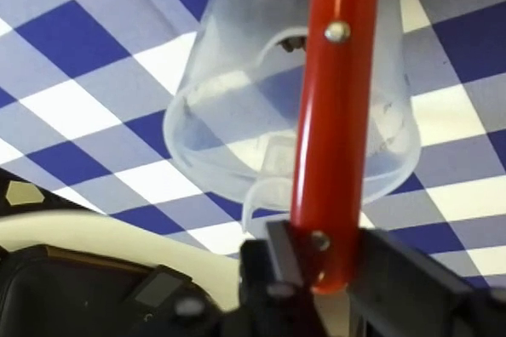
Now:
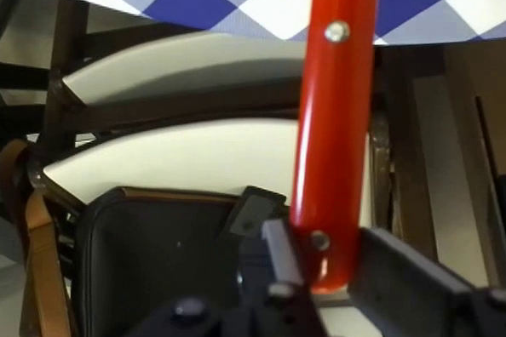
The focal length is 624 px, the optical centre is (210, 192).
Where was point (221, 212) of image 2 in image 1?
[131, 281]
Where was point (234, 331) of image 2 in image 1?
on the gripper
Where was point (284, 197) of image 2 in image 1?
[192, 279]
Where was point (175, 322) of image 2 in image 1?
on the gripper
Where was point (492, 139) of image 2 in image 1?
hidden
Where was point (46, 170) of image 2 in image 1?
out of view
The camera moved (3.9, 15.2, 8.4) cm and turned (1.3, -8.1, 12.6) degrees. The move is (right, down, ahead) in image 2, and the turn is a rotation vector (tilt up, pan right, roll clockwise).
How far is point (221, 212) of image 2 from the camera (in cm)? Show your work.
Same point in image 1: (131, 281)
Lens distortion: small
With the camera's turn undone = (131, 281) rotated by (-1.3, 8.1, -12.6) degrees = (242, 300)
Disparity in y = 300 - 212 = 88 px
Pixels from centre = 300 - 192 = 108 px
Depth = (focal length * move down - pixels from centre * move ahead) / disparity = (624 * 15.2 - 108 * 8.4) / 88 = (9484.8 - 907.2) / 88 = 8577.6 / 88 = 97.5 cm
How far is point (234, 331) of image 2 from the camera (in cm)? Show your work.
Same point in image 1: it moves with the camera, so can't triangulate
Depth: about 12.3 cm
